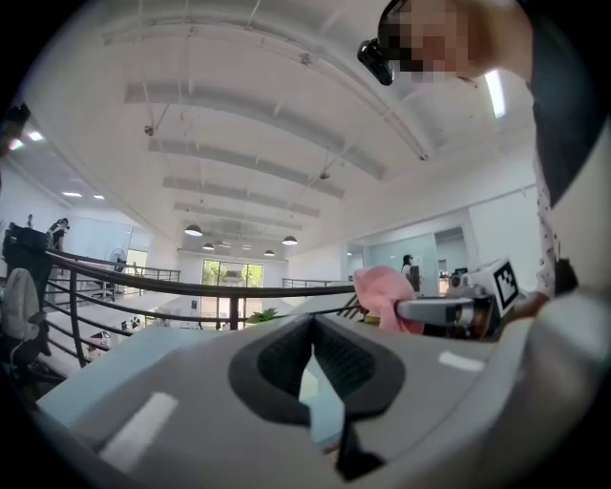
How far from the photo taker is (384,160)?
2.921 meters

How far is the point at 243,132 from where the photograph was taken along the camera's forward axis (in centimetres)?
234.9

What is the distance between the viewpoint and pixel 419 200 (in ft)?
9.377

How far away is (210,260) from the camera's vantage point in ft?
18.162

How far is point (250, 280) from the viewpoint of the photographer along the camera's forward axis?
587.1 cm

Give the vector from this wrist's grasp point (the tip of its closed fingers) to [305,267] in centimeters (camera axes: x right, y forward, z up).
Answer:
(-17.0, 616.6, -96.6)

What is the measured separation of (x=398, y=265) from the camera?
4.611m

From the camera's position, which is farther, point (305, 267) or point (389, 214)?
point (305, 267)

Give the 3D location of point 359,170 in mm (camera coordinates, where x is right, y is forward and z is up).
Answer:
(1287, 3393, 1927)

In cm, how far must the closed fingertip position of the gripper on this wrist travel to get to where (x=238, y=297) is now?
101.7

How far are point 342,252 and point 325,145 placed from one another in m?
3.414

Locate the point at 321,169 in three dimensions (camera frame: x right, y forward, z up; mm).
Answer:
(306, 3560, 1993)

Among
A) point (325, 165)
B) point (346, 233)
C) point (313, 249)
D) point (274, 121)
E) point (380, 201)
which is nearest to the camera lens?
point (274, 121)

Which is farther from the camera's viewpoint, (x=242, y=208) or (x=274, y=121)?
(x=242, y=208)

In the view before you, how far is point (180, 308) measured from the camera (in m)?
5.457

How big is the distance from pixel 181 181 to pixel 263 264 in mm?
4432

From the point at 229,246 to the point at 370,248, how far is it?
19.904ft

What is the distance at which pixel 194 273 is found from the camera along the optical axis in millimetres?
5366

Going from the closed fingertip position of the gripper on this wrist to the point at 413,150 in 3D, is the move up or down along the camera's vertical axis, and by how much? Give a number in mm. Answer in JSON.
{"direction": "up", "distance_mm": 1927}

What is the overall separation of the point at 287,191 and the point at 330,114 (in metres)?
2.842

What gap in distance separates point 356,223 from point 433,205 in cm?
227.8

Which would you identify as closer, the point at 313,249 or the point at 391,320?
the point at 391,320

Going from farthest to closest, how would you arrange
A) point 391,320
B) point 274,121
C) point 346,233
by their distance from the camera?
point 346,233
point 274,121
point 391,320

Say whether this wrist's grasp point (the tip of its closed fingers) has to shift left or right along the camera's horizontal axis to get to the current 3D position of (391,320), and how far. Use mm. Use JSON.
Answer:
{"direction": "right", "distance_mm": 89}

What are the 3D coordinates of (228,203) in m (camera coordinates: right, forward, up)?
(-3.038, 4.898, 1.535)

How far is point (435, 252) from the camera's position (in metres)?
3.600

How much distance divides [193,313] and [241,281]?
11.707 feet
